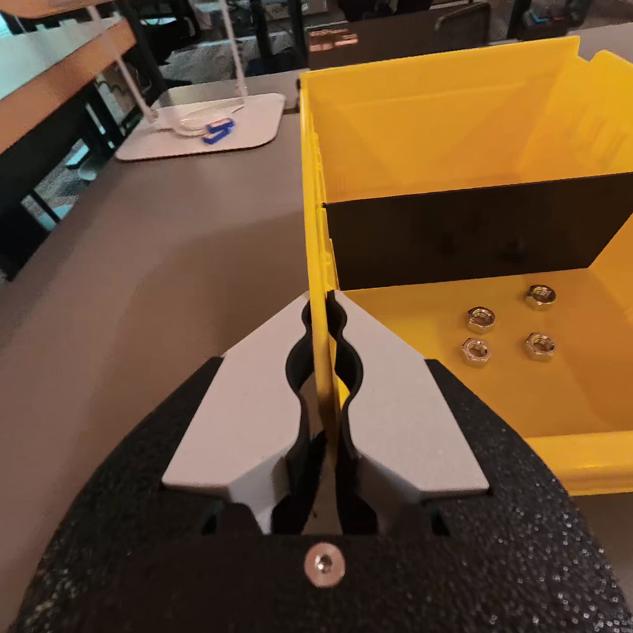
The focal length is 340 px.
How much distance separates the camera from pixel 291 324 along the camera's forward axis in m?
0.11

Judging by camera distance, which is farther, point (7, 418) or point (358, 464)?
point (7, 418)

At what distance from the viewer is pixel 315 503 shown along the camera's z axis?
177 mm

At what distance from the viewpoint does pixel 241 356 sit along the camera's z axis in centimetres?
9.6

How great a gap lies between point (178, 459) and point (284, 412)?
24 millimetres

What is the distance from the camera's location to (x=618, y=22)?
2.29 metres

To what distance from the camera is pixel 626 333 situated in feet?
0.68

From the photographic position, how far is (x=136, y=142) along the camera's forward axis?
497 millimetres

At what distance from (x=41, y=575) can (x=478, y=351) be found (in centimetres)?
21.7

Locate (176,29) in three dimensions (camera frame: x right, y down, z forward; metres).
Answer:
(-0.775, -1.584, 1.963)

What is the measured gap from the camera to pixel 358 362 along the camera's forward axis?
0.309 feet

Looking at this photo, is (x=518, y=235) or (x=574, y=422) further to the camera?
(x=518, y=235)

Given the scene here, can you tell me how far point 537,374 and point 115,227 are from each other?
0.41 meters

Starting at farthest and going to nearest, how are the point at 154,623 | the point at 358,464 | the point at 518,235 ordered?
the point at 518,235
the point at 358,464
the point at 154,623

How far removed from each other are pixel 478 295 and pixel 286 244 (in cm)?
17.0

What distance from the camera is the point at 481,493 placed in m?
0.06

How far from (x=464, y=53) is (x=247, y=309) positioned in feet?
0.81

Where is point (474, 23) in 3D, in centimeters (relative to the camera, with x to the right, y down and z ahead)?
(18.1, -33.2, 39.9)

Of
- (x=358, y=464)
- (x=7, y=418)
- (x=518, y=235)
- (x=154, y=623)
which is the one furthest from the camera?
(x=7, y=418)

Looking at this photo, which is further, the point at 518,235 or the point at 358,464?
the point at 518,235

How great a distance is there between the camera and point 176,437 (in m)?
0.07

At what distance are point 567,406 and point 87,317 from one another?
355mm

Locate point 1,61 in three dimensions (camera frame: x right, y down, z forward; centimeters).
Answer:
(-41.4, -33.3, 46.8)
